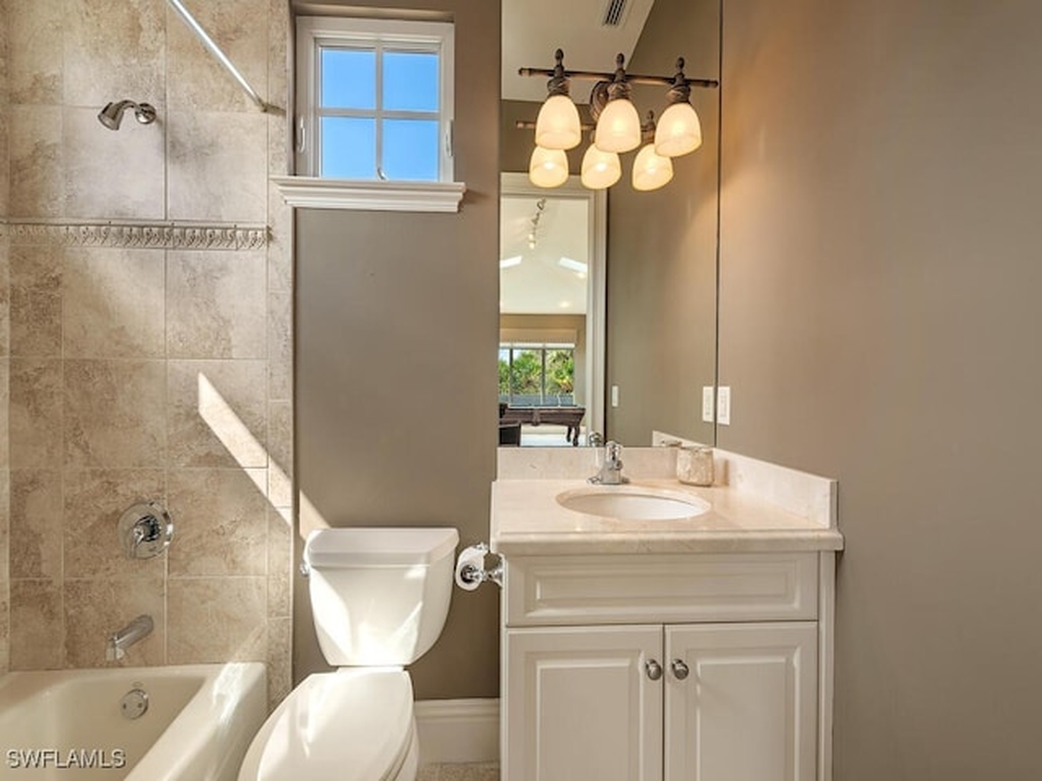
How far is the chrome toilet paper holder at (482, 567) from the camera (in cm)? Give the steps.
Opposite edges: (454, 569), (504, 569)
Physical size ≈ 14.8 cm
Size in pixels = 504 - 454 = 50 px
Focal length ≈ 470 px
Depth = focal length * physical size / size in pixels = 470 * 14.8 / 50 = 139.1 cm
